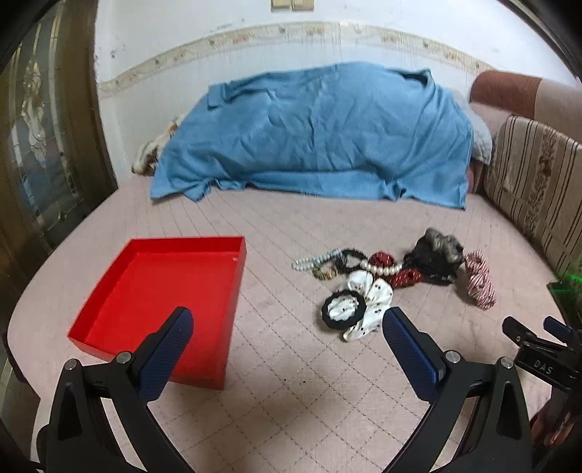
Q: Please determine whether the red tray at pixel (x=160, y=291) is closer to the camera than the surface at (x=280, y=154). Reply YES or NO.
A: YES
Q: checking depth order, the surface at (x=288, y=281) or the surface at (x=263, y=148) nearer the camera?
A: The nearer one is the surface at (x=288, y=281).
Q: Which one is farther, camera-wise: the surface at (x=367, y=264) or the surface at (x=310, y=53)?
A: My answer is the surface at (x=310, y=53).
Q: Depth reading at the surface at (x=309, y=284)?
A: 12.3in from the camera.
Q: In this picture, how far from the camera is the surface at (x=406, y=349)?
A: It's about 3.0in away.
